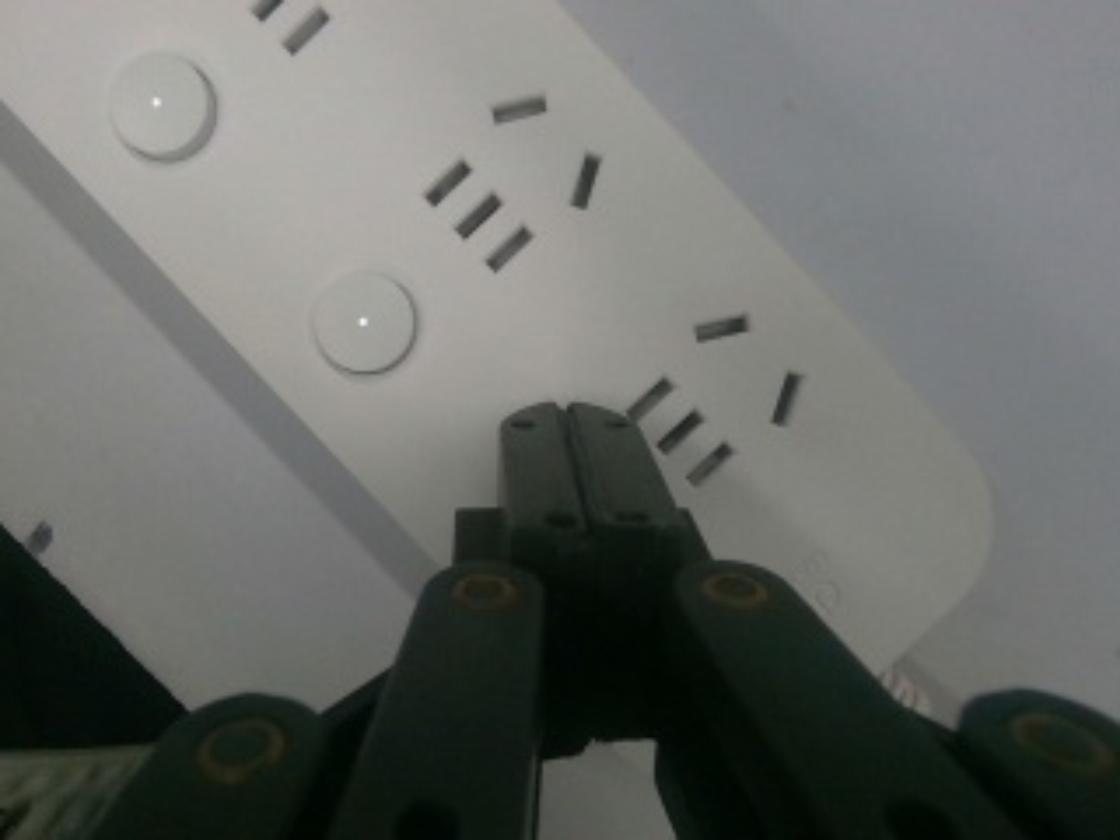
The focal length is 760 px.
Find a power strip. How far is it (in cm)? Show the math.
Location: (393, 173)
Opposite edges: (305, 422), (646, 105)
Size in the image = sqrt((646 - 305)**2 + (422 - 105)**2) = 466 px
Physical size ~ 6.6 cm
Depth = focal length * physical size / size in the image = 760 * 6.6 / 466 = 10.8 cm
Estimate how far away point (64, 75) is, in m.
0.108
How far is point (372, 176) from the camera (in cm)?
10.7
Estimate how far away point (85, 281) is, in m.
0.141
